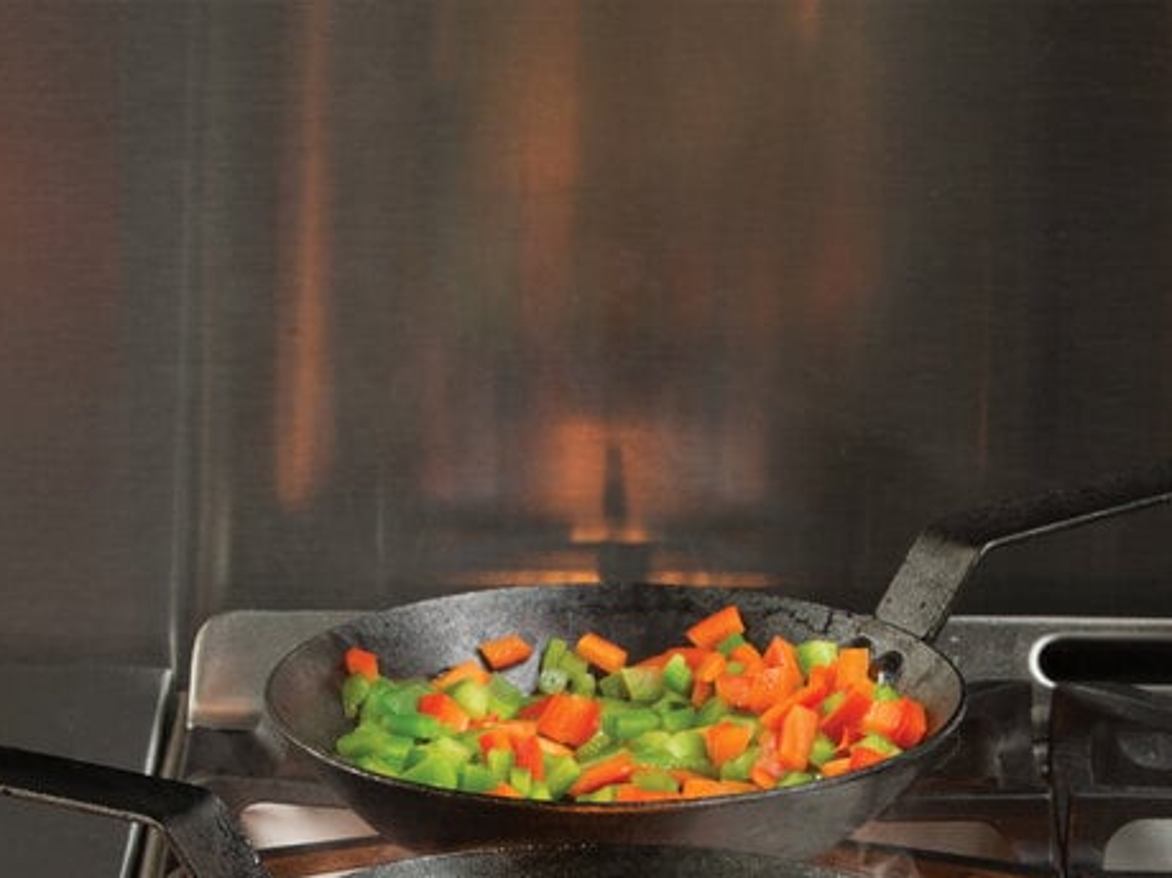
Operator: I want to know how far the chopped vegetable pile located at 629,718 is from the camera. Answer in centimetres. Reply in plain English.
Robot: Relative to the camera, the chopped vegetable pile located at 629,718 sits at a depth of 135.5 centimetres.
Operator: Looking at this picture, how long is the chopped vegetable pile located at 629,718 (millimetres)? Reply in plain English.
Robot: In the real world, the longest dimension of the chopped vegetable pile located at 629,718 is about 195 millimetres.
